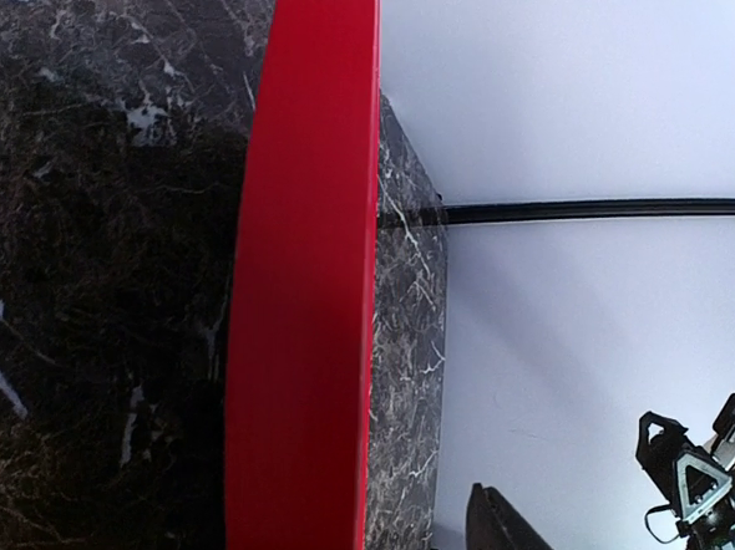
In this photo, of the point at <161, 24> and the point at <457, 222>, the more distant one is the point at <457, 222>.
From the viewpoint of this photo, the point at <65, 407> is 13 cm away.
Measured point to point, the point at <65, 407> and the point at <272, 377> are 12 cm apart.
